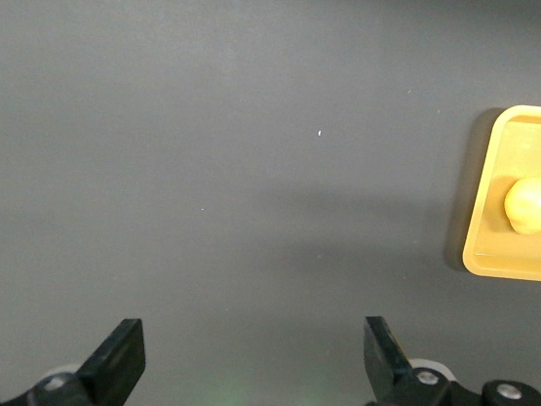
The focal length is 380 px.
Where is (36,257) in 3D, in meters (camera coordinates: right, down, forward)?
(-0.397, 0.092, 0.646)

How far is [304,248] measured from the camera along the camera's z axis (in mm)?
621

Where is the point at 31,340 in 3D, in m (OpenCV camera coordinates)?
(-0.434, 0.249, 0.694)

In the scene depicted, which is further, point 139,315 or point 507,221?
point 139,315

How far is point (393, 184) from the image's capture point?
585mm

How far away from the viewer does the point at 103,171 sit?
59.9 cm

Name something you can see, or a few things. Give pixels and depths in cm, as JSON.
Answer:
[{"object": "tray", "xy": [480, 205], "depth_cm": 56.7}]

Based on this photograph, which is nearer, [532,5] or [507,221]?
[532,5]

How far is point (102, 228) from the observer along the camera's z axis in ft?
2.056

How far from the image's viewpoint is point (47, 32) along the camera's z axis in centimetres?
54.5

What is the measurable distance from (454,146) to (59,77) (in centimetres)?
60.1

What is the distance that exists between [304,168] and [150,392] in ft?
1.681

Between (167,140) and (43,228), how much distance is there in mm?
264

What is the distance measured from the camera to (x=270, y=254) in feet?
2.054

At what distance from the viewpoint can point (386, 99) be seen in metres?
0.550

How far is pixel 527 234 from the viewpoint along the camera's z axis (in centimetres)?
59.4

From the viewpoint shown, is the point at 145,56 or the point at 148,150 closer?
the point at 145,56

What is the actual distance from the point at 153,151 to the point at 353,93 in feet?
1.035
